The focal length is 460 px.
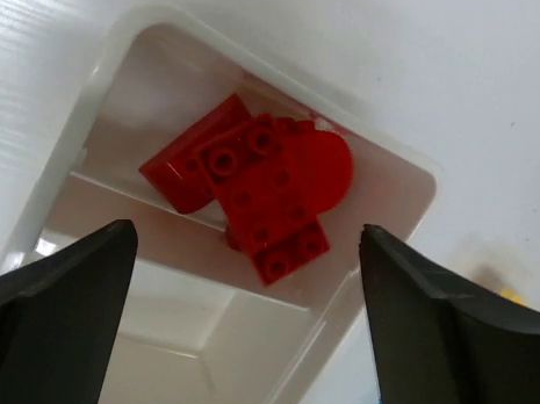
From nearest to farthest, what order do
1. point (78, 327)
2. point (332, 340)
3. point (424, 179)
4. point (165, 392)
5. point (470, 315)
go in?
point (470, 315) → point (78, 327) → point (424, 179) → point (332, 340) → point (165, 392)

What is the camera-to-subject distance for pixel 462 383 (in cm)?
7.2

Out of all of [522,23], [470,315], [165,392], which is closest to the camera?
[470,315]

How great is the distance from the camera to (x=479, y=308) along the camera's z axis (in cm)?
8.0

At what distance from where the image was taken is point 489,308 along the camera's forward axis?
8.0 cm

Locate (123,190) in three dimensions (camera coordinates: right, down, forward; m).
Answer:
(-0.076, -0.006, 0.235)

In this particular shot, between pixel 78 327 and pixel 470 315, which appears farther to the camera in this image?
pixel 78 327

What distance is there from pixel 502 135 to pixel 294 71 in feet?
0.535

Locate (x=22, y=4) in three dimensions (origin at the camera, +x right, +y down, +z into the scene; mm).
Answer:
(-107, -86, 190)

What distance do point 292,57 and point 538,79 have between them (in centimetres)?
17.9

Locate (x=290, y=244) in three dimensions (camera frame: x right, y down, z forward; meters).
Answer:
(0.009, 0.019, 0.206)

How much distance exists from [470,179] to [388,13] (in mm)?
136

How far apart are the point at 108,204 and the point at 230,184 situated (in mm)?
64

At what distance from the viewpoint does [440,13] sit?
25.8cm

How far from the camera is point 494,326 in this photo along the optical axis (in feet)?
0.218

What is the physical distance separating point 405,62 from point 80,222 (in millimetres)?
198

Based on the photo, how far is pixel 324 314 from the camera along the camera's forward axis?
0.218 meters

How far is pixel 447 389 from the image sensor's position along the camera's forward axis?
0.254 ft

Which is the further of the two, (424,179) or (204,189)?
(204,189)

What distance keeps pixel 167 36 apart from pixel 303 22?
117 millimetres

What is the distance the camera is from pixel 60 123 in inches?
8.48

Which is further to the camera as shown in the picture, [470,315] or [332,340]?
[332,340]

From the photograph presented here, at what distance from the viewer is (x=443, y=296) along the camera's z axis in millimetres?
86
